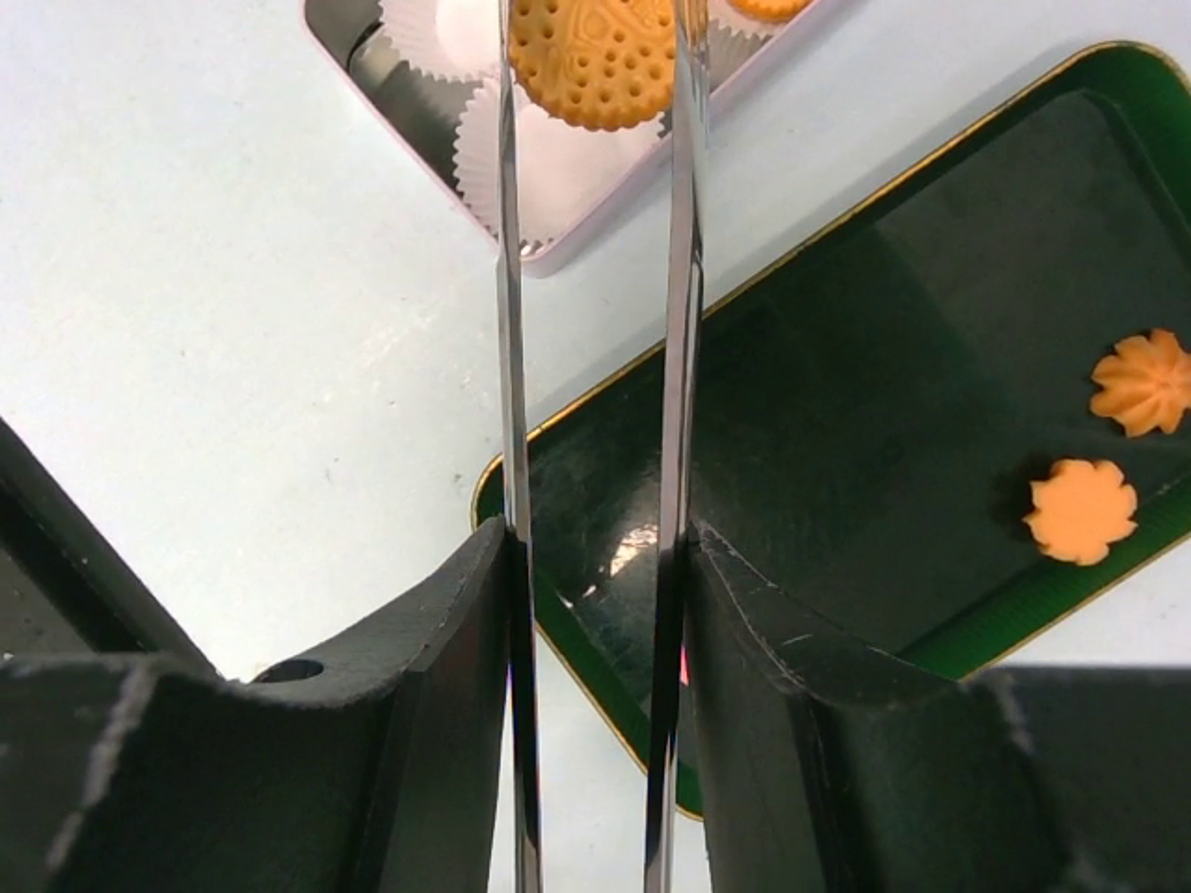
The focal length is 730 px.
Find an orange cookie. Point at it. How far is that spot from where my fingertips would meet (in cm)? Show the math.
Where the fingertips would meet: pixel (598, 534), depth ≈ 14.9 cm
Orange cookie: pixel (592, 60), depth ≈ 14.9 cm
Forward = object depth - fingertip depth = 14.9 - 14.9 = 0.0 cm
Right of the fingertips ≈ -0.1 cm
Down from the fingertips ≈ -9.8 cm
Distance = √(forward² + right² + down²) = √(0.0² + (-0.1)² + (-9.8)²) = 9.8 cm
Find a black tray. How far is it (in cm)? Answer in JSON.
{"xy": [896, 380], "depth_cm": 29.5}
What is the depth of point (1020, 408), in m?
0.30
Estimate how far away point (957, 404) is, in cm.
29.6
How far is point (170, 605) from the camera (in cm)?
30.8
